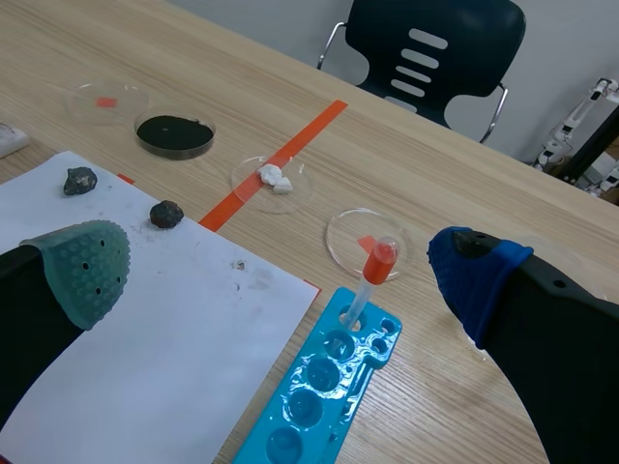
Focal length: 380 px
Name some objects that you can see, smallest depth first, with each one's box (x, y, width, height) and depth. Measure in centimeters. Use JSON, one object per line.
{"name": "blue test tube rack", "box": [233, 288, 168, 176], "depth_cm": 23.9}
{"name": "white paper sheet", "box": [0, 152, 316, 312], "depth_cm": 29.5}
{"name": "dark rock", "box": [150, 200, 34, 29], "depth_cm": 33.7}
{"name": "dark rock", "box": [64, 167, 34, 28], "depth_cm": 34.1}
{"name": "white plastic object", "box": [0, 123, 30, 36], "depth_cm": 35.8}
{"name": "clear petri dish", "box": [325, 208, 88, 73], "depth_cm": 38.7}
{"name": "clear petri dish", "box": [230, 157, 82, 57], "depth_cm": 39.6}
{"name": "white chalk piece", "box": [273, 177, 20, 17], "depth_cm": 40.2}
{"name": "white chalk piece", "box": [257, 164, 25, 22], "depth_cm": 40.6}
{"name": "clear petri dish", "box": [133, 105, 83, 55], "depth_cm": 42.9}
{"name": "clear petri dish", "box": [63, 79, 87, 46], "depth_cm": 44.3}
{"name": "black chair", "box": [317, 0, 208, 143], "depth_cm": 104.2}
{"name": "white plastic object", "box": [534, 78, 85, 92], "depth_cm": 164.0}

